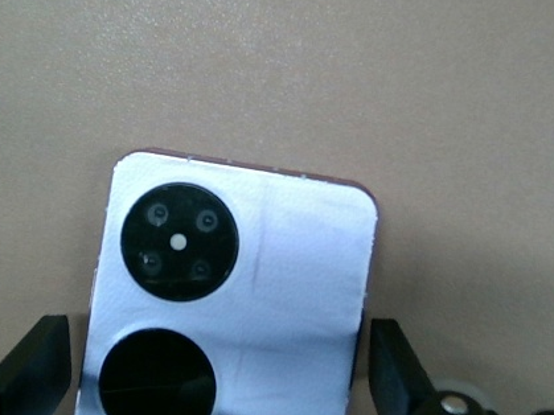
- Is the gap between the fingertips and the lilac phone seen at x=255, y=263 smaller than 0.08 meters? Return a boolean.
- true
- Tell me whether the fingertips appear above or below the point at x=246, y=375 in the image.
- above
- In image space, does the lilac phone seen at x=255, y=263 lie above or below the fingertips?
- above
